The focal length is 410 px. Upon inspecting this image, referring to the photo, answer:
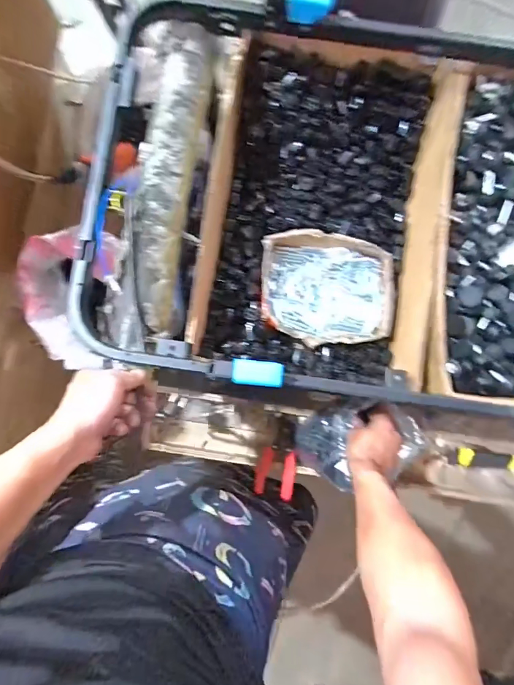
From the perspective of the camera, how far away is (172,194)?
1.791 ft

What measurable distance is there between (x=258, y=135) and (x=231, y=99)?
0.094 metres

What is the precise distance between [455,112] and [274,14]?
0.919ft

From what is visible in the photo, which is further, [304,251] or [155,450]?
[155,450]

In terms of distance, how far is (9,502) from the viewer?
0.344 metres

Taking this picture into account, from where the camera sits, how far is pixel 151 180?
1.771 feet

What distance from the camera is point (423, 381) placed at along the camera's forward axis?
0.567 m

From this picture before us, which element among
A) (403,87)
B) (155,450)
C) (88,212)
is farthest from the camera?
(155,450)

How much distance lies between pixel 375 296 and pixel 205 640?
499mm

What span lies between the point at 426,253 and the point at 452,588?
1.346 ft

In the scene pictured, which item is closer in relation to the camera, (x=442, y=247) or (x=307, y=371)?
(x=442, y=247)

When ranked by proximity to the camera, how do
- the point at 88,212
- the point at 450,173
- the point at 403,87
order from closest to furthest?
the point at 88,212 → the point at 450,173 → the point at 403,87

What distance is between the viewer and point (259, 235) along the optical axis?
2.154ft

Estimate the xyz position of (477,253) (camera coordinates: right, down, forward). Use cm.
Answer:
(33.2, -13.5, 61.8)

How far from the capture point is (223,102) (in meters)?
0.574

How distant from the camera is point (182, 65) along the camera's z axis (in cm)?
56.4

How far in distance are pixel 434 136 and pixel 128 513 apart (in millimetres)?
679

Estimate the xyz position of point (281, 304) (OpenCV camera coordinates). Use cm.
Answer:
(3.9, -6.0, 65.5)

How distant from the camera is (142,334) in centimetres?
53.2

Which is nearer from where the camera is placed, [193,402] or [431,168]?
[431,168]

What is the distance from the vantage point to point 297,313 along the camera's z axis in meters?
0.653

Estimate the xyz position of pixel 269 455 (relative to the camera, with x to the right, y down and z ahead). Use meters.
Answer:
(0.025, 0.220, 0.799)

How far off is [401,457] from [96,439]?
1.572 feet
